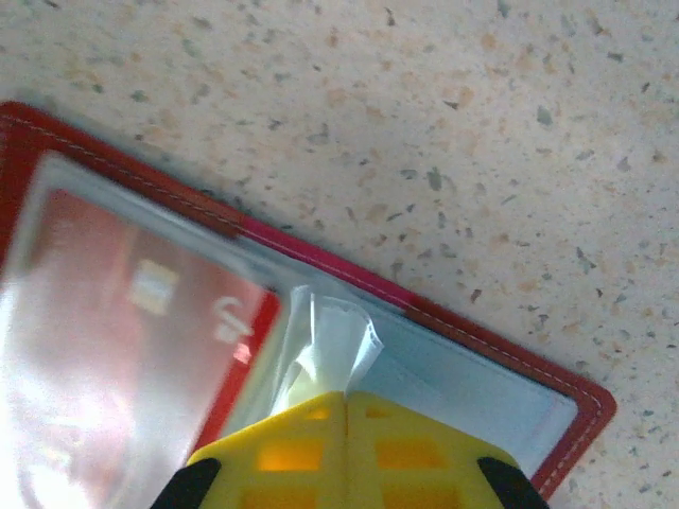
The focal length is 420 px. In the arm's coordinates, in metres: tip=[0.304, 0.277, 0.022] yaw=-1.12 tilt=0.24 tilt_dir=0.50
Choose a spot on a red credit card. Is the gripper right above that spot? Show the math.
Red credit card: at (116, 317)
Where the gripper would land: (347, 389)
Error right in the image ≈ -0.055 m
Error up in the image ≈ 0.020 m
Image right, in the arm's axes = (cos(yaw), sin(yaw)) = (cos(-1.12), sin(-1.12)) = (0.436, -0.900)
Image up, in the arm's axes = (-sin(yaw), cos(yaw)) = (0.900, 0.436)
Move = error right * image right + error up * image up = -0.055 * (0.436, -0.900) + 0.020 * (0.900, 0.436) = (-0.006, 0.058) m
New position = tip + move = (0.304, 0.277) + (-0.006, 0.058) = (0.298, 0.335) m
Length of the move = sqrt((-0.006)^2 + 0.058^2) = 0.058 m
Lined up (within 0.02 m)? 0.058 >= 0.02, so no
